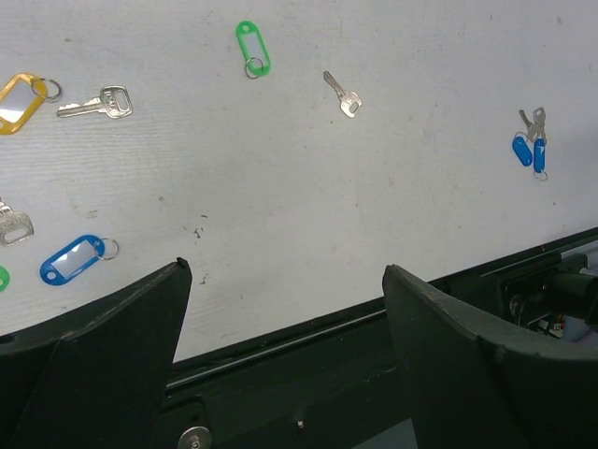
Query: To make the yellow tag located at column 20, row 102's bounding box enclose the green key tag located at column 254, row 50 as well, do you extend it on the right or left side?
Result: right
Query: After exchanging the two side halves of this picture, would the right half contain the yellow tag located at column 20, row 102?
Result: yes
